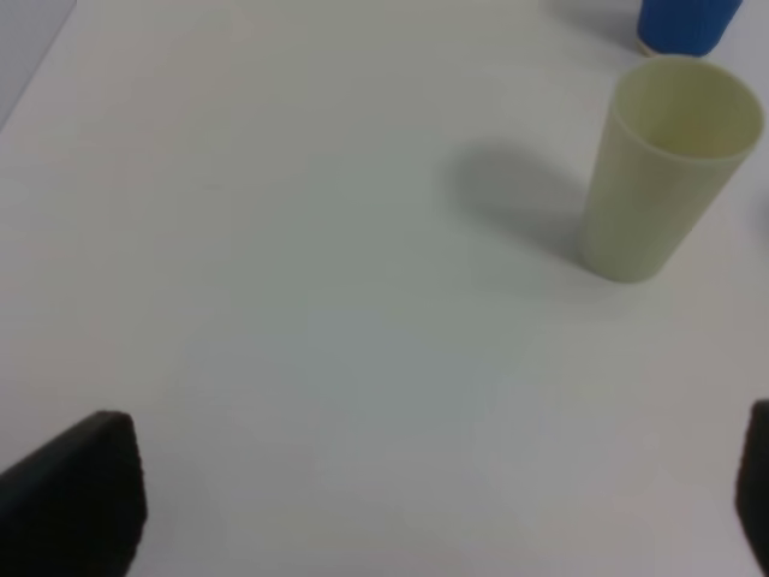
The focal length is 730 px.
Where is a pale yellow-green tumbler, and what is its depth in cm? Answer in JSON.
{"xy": [667, 168], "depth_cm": 32.6}
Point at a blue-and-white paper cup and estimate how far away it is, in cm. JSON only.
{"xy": [685, 23], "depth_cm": 48.9}
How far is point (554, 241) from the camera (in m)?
0.433
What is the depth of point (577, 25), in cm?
57.0
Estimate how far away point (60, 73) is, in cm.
50.9
